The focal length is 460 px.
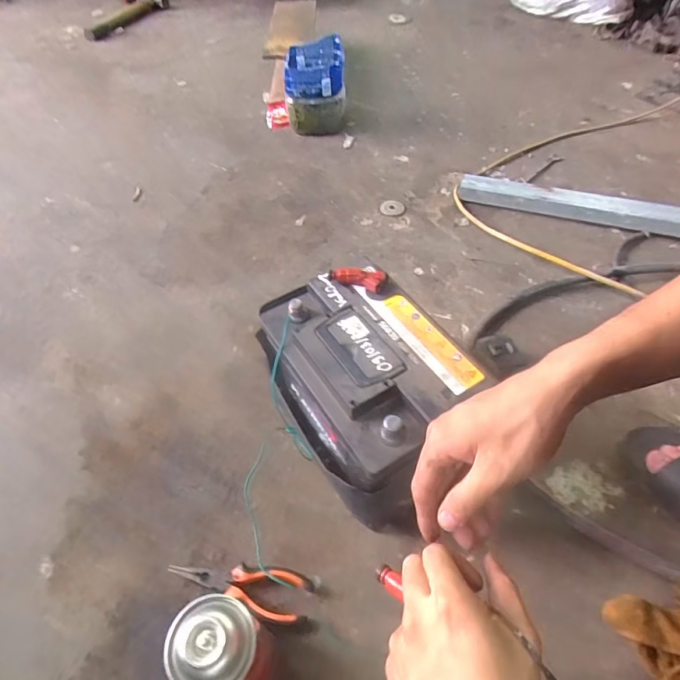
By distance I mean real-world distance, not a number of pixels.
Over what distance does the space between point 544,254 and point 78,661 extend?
2.860 feet

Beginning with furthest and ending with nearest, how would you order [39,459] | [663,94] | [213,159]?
[663,94] > [213,159] > [39,459]

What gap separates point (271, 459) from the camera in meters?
0.613

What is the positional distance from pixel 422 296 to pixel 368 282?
0.284 meters

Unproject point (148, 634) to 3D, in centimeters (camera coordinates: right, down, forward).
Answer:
(-20.4, 31.4, 49.1)

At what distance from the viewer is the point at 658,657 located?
0.459 m

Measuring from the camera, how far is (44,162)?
3.602 ft

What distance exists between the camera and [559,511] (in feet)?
1.810

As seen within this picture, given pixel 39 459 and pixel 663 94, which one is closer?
pixel 39 459

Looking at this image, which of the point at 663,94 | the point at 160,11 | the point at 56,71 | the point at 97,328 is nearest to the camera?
the point at 97,328

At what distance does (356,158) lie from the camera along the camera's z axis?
1.100m

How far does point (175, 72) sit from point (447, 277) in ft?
3.847

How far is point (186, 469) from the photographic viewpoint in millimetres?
607

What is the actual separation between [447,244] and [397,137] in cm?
42.1

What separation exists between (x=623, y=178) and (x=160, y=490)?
3.566ft

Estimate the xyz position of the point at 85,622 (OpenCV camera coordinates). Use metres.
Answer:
(-0.274, 0.305, 0.498)

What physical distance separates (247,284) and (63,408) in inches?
13.64

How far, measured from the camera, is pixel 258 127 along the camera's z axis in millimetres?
1200

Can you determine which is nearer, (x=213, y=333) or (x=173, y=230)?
(x=213, y=333)

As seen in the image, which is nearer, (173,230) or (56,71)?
(173,230)

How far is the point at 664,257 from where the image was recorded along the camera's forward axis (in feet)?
2.656

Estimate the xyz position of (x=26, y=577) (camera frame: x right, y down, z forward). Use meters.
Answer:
(-0.355, 0.270, 0.523)

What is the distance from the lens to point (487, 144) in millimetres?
1121
